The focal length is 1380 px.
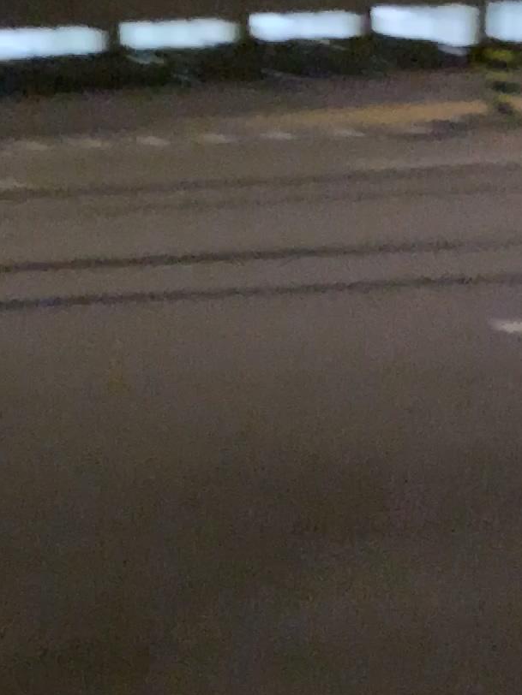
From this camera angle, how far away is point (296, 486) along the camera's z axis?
459 cm

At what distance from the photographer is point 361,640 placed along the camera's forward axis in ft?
11.9

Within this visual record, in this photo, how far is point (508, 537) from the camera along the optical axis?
4214 mm

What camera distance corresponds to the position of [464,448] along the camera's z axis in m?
4.83

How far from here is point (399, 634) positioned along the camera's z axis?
365 cm

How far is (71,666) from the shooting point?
3523mm

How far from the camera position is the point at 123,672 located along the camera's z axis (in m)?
3.49
